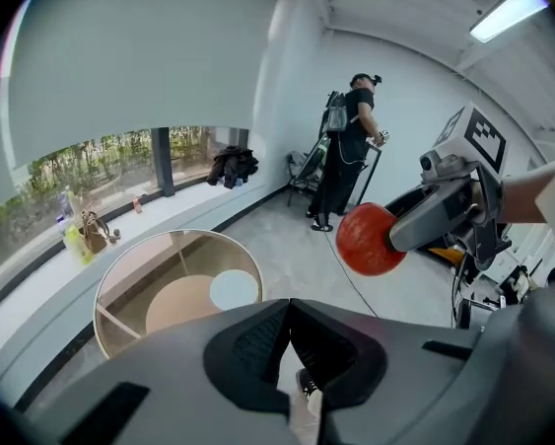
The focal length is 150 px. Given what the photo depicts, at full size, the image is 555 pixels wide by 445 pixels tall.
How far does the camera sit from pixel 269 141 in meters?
1.640

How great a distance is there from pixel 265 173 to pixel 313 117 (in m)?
1.323

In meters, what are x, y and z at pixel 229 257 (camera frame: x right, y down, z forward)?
(-0.223, 0.157, 0.661)

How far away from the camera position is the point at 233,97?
1.130 m

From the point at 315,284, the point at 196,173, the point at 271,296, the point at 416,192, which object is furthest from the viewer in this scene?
the point at 196,173

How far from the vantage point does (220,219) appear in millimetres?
1378

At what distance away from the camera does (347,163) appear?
1.244 meters

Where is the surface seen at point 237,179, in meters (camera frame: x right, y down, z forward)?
(-0.392, -0.419, 1.400)

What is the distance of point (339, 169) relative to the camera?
1307mm

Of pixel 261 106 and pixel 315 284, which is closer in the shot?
pixel 315 284

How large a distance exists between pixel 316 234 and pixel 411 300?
1260mm

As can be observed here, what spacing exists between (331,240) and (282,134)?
4.967 ft

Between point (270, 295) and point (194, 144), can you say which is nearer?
point (270, 295)

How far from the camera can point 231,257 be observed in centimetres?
65.6

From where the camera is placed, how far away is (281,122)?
1689 mm

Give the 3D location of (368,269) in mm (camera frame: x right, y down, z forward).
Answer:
(97, 51, 139)

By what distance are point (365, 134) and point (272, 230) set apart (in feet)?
4.319

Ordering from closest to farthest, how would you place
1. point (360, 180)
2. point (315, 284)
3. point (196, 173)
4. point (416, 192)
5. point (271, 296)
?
point (416, 192) < point (271, 296) < point (315, 284) < point (196, 173) < point (360, 180)

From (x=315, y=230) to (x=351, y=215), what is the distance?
1.680 meters

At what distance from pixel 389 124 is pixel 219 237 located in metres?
2.812

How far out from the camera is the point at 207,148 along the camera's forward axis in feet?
4.438

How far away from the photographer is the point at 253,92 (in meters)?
1.314

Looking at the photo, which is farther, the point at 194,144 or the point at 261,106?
the point at 261,106
